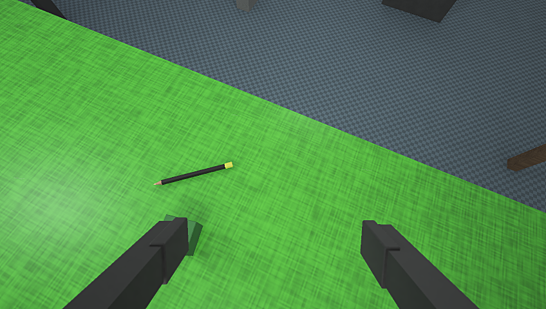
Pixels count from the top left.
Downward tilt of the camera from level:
67°
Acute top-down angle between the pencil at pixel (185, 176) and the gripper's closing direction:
18°
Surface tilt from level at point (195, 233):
89°
